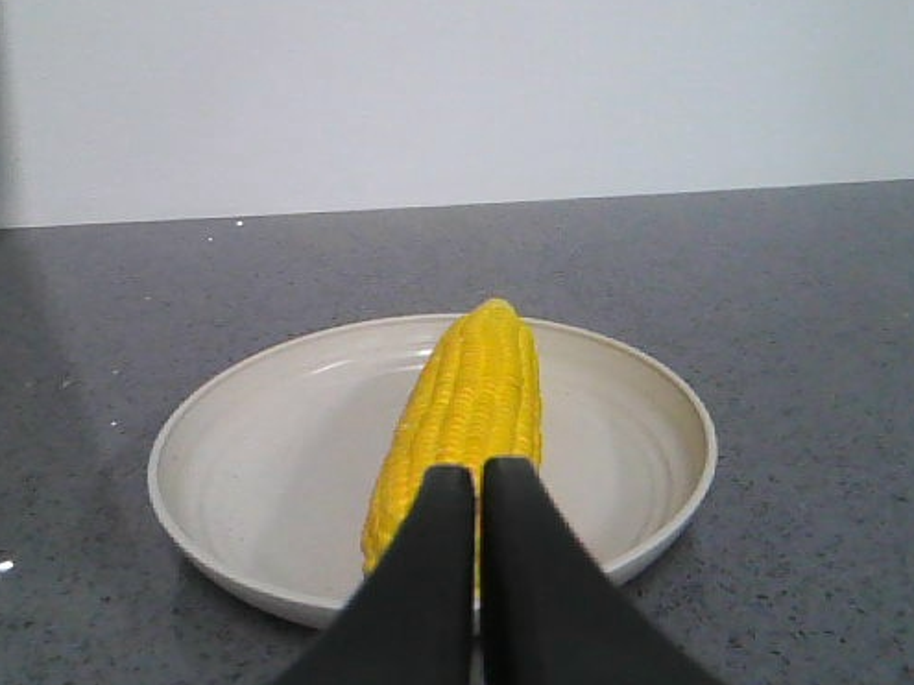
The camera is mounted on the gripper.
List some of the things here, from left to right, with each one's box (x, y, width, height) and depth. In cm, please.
white plate: [148, 316, 568, 312], 32.3 cm
yellow corn cob: [362, 299, 179, 273], 30.0 cm

